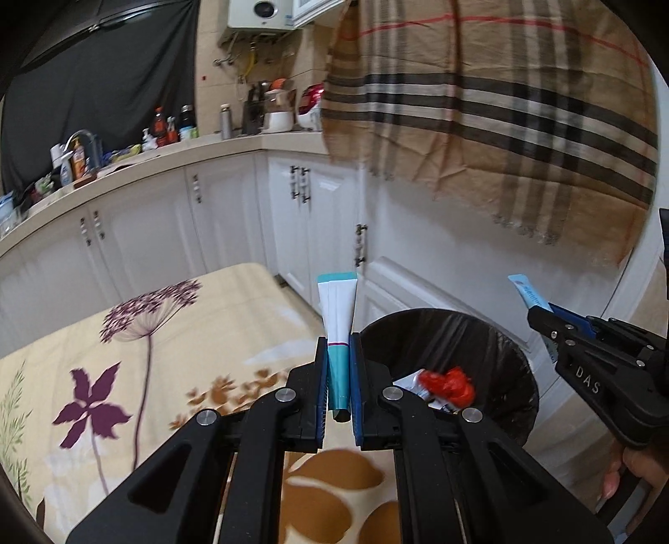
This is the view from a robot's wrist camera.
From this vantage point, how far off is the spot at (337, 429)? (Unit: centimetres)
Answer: 17.1
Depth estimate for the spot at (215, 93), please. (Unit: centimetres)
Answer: 106.3
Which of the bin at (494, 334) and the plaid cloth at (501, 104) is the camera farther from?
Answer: bin
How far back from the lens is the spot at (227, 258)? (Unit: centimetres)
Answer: 109.6
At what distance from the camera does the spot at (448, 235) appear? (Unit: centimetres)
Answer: 45.1
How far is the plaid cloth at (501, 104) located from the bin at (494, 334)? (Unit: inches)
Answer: 13.5
